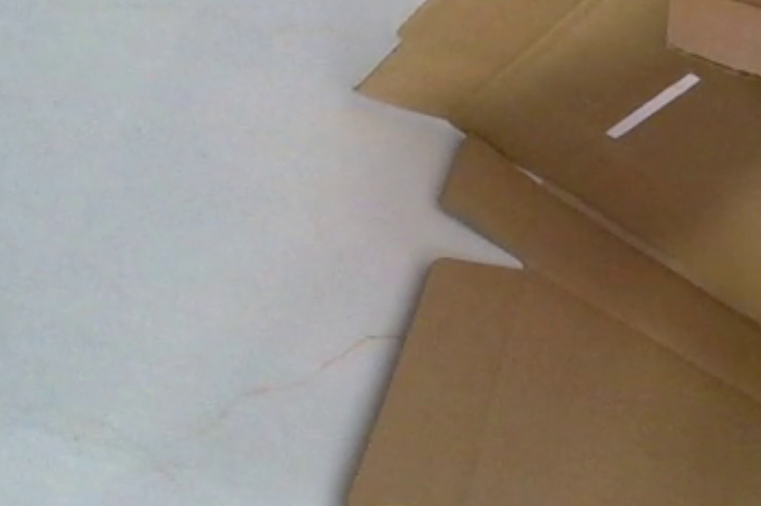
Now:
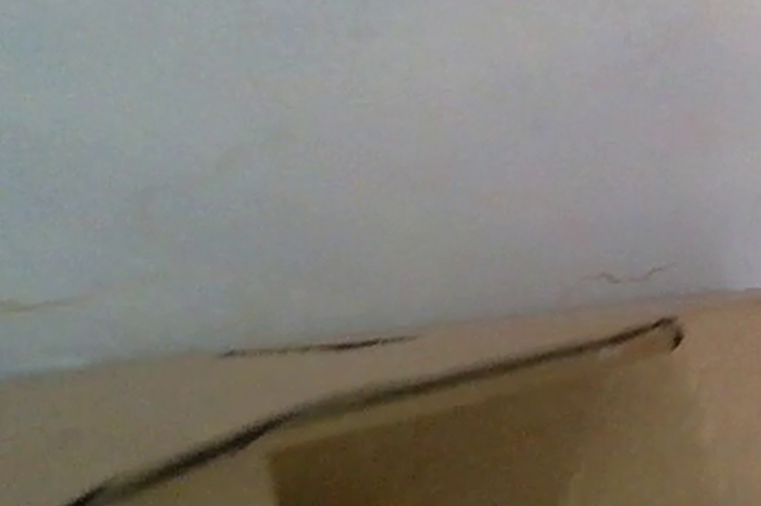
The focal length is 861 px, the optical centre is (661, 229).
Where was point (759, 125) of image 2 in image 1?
out of view
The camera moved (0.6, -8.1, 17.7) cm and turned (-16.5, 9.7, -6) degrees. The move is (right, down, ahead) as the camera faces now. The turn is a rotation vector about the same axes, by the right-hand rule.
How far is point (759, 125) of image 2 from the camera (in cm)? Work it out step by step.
Same point in image 1: out of view, so can't triangulate
Depth ~ 45.9 cm
